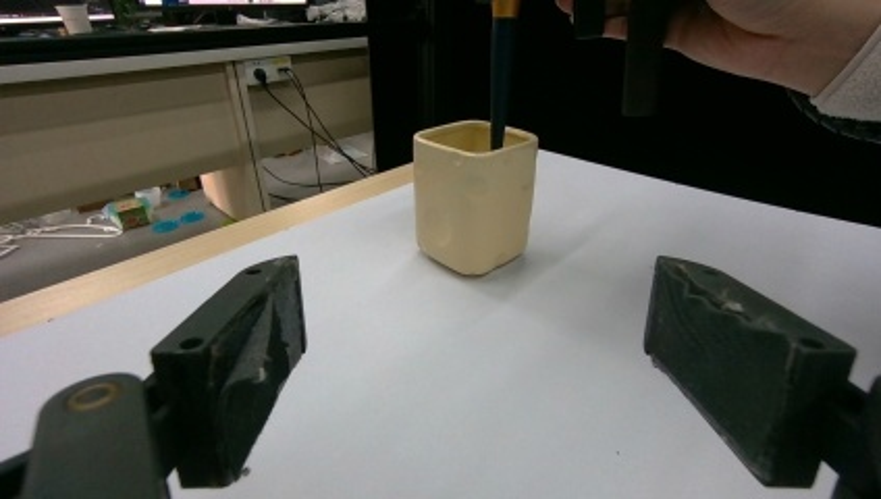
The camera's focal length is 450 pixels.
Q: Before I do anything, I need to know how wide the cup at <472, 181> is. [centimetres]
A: 9.8
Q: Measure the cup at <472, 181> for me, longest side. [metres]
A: 0.138
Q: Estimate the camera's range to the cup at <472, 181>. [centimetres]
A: 33.7
